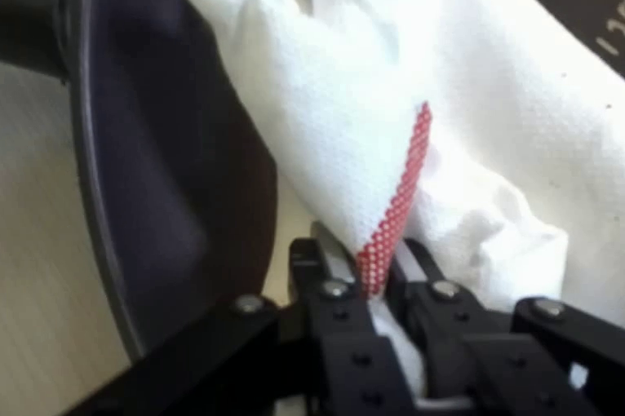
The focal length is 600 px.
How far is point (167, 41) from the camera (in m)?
0.19
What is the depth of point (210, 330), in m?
0.11
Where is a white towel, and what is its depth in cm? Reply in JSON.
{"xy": [565, 201], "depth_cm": 15.1}
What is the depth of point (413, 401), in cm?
8.9
